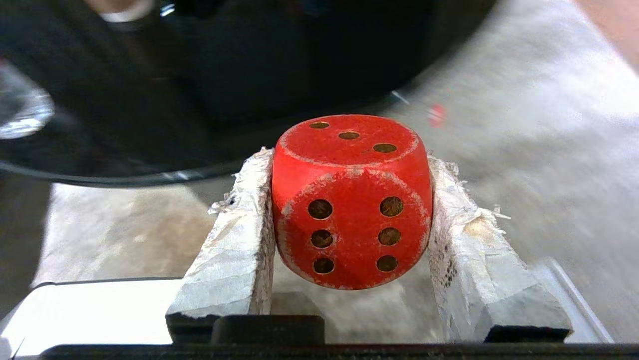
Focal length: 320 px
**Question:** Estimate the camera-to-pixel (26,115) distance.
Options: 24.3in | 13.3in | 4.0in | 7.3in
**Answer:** 13.3in

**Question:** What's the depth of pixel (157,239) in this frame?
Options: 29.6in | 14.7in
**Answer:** 29.6in

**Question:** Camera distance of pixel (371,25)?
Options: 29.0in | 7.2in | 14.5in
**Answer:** 14.5in

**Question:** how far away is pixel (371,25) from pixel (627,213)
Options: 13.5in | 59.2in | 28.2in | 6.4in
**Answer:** 28.2in

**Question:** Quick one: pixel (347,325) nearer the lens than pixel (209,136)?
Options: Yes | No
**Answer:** No

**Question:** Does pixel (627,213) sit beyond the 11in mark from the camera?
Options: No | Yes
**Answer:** Yes

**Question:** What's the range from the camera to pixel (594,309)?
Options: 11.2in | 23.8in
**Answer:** 23.8in

